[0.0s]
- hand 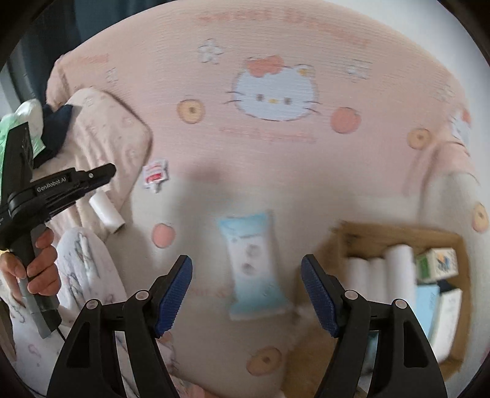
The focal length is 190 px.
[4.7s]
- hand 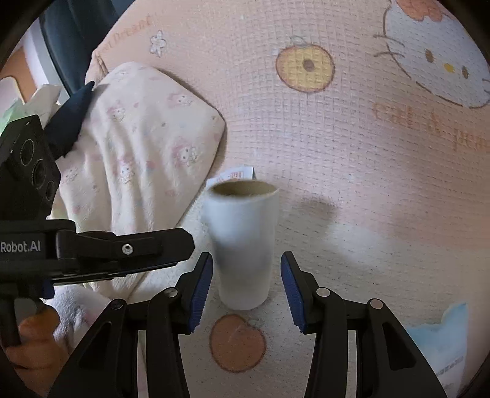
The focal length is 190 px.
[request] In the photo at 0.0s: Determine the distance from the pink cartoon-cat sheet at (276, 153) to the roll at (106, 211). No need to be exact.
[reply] 0.42 metres
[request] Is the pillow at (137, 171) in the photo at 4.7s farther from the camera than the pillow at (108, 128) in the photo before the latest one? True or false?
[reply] False
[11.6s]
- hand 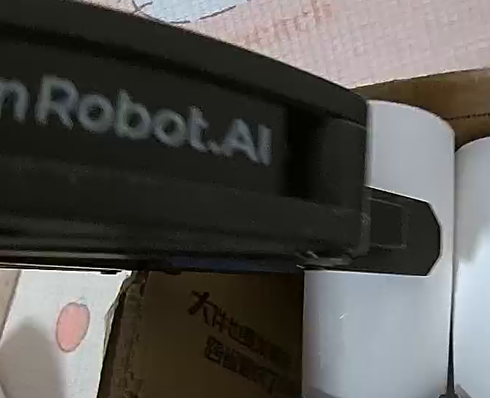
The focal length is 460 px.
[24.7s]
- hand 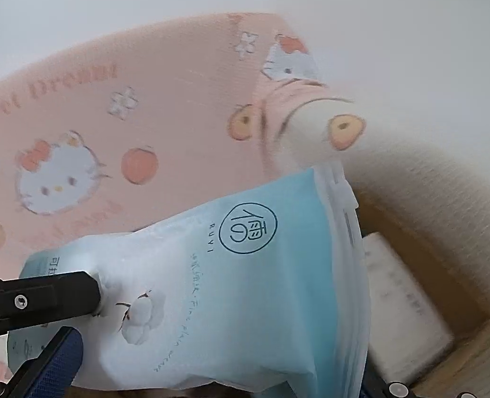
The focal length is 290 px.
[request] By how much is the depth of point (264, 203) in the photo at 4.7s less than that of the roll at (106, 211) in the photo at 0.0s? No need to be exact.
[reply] 0.24 metres
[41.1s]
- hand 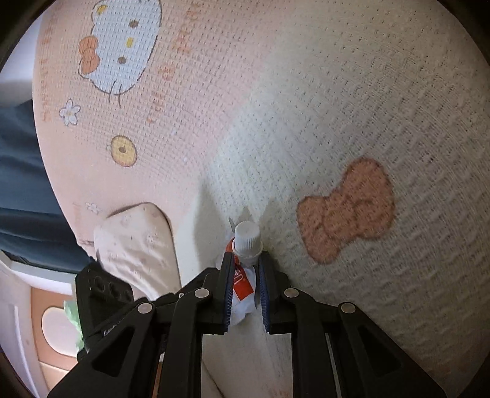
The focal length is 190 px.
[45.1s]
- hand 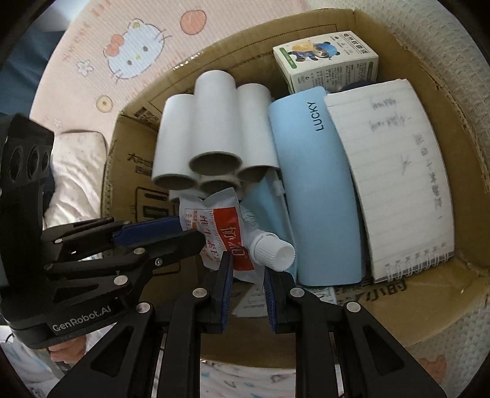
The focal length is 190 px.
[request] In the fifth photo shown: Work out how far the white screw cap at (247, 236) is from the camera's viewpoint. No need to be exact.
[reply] 0.10 metres
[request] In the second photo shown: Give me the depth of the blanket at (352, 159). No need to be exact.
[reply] 0.17 metres
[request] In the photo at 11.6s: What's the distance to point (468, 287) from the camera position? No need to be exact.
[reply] 0.12 metres
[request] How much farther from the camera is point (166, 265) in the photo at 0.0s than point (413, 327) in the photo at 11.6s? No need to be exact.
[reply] 0.23 metres
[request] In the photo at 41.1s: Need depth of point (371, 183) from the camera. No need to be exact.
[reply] 0.07 metres
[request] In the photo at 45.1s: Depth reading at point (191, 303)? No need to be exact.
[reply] 0.07 metres
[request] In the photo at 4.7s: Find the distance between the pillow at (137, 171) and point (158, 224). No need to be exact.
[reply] 0.08 metres
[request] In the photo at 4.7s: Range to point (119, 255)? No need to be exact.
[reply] 0.07 metres
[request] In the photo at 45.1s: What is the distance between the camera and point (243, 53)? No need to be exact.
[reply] 0.15 metres
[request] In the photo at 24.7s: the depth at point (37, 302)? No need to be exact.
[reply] 0.08 metres
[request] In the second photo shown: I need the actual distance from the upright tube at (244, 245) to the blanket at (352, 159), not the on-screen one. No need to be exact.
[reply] 0.15 metres
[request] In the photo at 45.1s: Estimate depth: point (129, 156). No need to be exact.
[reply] 0.20 metres
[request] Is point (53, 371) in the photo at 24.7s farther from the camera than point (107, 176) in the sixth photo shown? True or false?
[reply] False
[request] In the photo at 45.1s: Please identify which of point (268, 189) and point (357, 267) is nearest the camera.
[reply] Point (357, 267)
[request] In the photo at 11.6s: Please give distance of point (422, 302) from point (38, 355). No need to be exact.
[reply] 0.48 metres
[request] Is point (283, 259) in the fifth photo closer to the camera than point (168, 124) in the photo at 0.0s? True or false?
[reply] True
